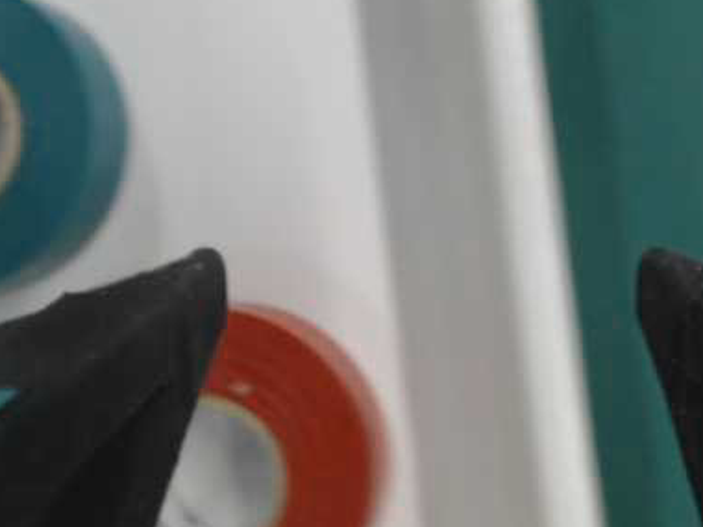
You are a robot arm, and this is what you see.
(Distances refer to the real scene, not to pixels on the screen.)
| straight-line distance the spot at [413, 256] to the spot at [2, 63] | 100 mm |
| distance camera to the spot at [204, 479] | 268 mm |
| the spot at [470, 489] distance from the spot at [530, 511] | 17 mm |
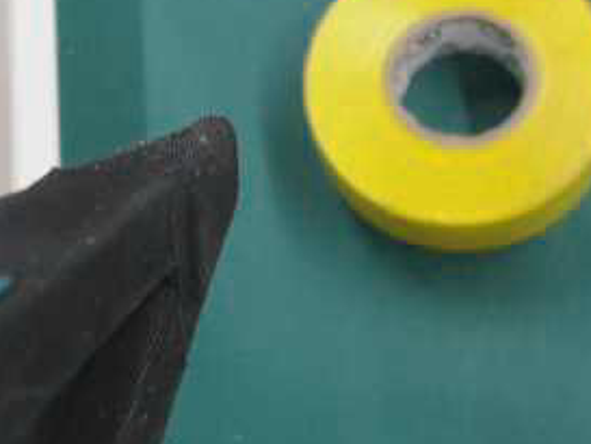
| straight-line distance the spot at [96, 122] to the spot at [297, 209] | 56 mm |
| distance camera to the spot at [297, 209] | 333 mm |
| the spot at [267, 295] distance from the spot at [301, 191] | 27 mm |
